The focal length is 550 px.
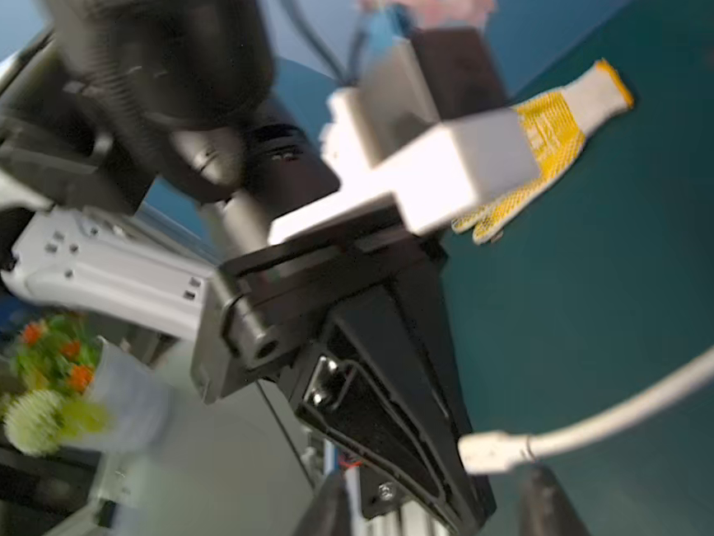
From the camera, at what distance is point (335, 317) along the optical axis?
0.17 m

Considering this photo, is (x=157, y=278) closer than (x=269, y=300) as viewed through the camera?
No

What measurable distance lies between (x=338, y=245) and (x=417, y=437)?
0.199 ft

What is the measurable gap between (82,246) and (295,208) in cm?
29.1

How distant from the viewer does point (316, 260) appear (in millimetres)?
174

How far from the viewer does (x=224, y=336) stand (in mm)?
175

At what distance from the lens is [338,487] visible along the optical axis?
0.310 ft

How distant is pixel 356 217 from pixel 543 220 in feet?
1.30

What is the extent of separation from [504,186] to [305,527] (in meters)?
0.08

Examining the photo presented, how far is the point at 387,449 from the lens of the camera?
192 mm

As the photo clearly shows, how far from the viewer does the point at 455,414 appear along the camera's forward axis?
179 millimetres

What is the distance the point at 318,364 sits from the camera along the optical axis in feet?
0.61

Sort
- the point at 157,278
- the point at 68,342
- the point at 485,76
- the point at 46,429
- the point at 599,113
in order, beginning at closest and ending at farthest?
1. the point at 485,76
2. the point at 157,278
3. the point at 599,113
4. the point at 46,429
5. the point at 68,342

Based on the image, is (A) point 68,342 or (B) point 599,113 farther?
(A) point 68,342

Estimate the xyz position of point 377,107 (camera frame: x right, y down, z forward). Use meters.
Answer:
(0.006, -0.039, 0.141)

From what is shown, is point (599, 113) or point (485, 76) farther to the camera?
point (599, 113)

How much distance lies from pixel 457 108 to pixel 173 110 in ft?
0.36

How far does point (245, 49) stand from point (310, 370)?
10.1 cm

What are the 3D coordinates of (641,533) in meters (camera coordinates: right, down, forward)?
(0.178, 0.151, 0.345)

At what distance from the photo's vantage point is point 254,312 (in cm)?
16.5

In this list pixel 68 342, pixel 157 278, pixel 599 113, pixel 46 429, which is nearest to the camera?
pixel 157 278

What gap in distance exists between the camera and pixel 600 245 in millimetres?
456

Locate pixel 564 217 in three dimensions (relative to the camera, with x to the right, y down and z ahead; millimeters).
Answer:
(197, -45, 498)
